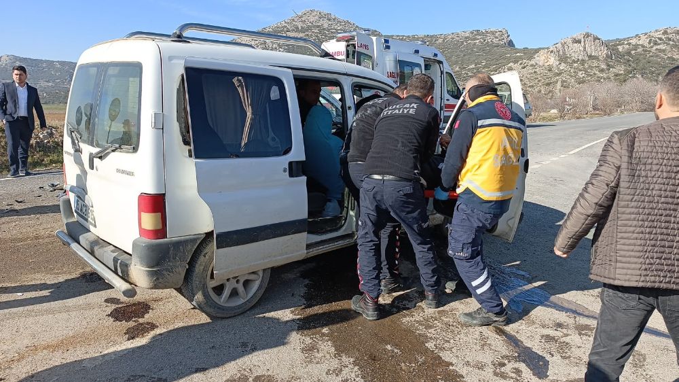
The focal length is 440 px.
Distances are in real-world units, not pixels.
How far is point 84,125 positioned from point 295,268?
2297 millimetres

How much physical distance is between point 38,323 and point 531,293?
4164 mm

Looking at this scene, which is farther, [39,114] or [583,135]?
[583,135]

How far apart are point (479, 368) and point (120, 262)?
2549 mm

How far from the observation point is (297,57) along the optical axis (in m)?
3.79

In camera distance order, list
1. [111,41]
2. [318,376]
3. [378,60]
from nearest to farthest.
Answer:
[318,376]
[111,41]
[378,60]

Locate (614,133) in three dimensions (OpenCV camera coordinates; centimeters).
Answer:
(141, -29, 227)

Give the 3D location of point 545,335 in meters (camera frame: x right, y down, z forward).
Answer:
(1.59, 1.11, 3.41)

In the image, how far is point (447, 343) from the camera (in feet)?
10.8

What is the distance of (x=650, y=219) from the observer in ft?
6.91

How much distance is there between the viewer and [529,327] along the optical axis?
3533 mm

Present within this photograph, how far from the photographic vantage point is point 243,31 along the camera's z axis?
3.81 metres

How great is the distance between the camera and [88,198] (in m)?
3.50

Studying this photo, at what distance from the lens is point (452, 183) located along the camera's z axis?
3.55m

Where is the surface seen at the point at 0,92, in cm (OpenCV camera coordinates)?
(-605, -176, 789)

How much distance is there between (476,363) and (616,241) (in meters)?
1.33

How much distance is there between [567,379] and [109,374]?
114 inches

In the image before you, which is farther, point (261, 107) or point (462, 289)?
point (462, 289)

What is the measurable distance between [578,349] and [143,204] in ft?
10.6

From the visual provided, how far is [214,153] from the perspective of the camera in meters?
3.07

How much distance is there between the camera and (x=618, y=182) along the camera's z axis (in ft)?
7.10

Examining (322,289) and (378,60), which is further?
(378,60)

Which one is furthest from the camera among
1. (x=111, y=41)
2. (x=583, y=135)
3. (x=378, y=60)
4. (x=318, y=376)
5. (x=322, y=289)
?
(x=583, y=135)
